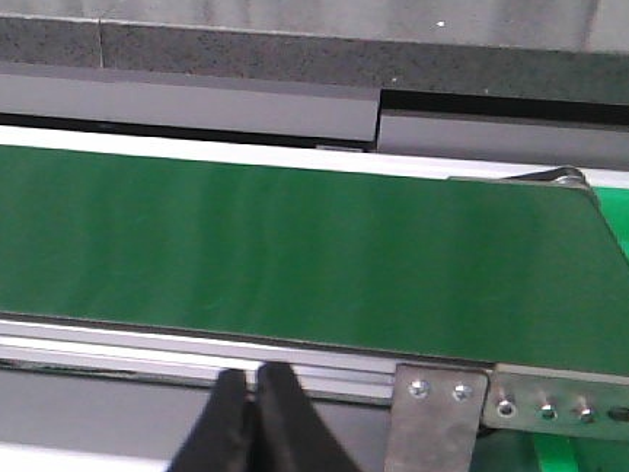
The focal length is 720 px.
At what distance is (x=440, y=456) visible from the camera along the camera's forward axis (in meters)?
0.298

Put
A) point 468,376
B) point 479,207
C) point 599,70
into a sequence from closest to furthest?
point 468,376 < point 479,207 < point 599,70

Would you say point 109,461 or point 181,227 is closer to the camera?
point 109,461

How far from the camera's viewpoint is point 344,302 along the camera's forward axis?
0.301 metres

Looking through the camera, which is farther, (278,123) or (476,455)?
(278,123)

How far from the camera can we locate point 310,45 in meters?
0.545

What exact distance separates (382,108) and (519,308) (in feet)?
1.030

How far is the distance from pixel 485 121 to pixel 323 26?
0.492 ft

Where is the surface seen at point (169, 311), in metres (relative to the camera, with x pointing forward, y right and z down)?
(0.288, -0.059, 0.031)

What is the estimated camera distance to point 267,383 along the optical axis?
0.344 ft

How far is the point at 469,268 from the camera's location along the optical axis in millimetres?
329

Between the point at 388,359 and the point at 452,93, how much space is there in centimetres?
33.0

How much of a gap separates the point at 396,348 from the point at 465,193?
13.9 centimetres

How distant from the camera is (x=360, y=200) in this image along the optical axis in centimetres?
37.6

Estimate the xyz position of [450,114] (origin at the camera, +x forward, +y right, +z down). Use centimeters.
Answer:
(59.1, 10.9, -9.8)

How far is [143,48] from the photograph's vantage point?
55.2 centimetres

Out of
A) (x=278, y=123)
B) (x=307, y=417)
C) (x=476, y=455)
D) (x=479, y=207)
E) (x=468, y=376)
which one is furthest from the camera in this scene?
(x=278, y=123)

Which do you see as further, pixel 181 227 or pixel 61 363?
pixel 181 227

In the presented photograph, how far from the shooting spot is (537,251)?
1.139 ft

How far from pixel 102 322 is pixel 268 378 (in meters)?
0.188

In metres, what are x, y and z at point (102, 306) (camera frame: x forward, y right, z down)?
(0.286, -0.086, 0.029)

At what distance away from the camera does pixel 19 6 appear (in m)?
0.562
